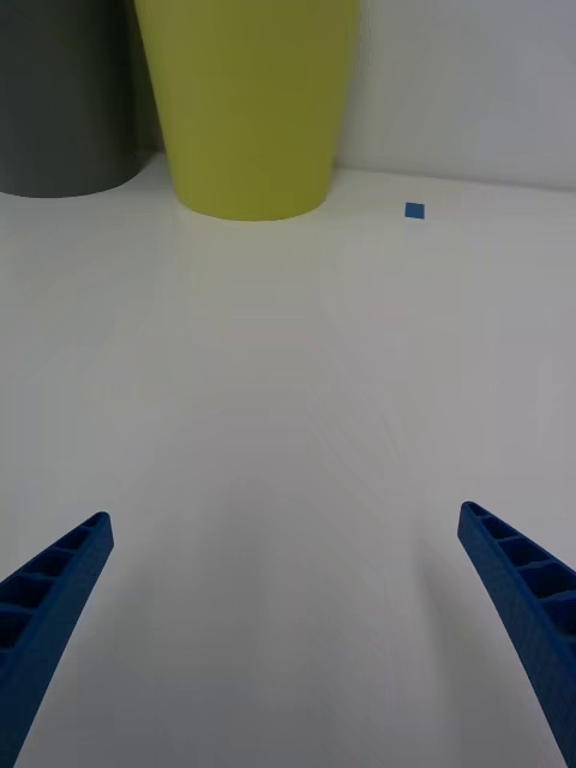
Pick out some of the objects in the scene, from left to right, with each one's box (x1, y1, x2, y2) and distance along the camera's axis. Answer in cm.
- dark gray cup: [0, 0, 142, 197]; 42.0 cm
- yellow-green cup: [136, 0, 359, 220]; 36.1 cm
- small blue square: [406, 203, 425, 220]; 47.4 cm

